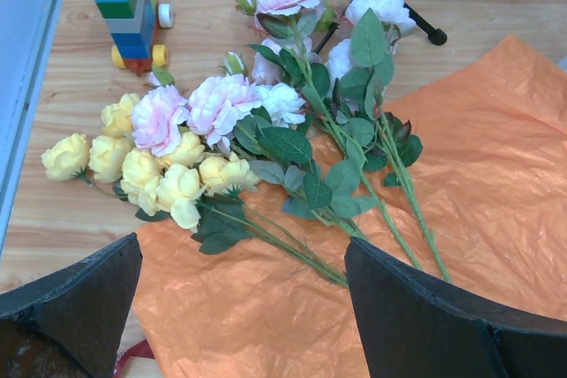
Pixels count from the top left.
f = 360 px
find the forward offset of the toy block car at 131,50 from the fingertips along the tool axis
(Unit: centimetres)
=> The toy block car at 131,50 is 30.2 cm ahead.
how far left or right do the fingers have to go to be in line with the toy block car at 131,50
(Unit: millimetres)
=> It comes to 129 mm left.
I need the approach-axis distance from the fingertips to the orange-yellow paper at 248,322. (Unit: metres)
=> Estimated 0.044 m.
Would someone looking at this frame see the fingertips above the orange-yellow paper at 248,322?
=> Yes.
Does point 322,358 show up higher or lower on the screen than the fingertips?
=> Point 322,358 is lower in the picture.
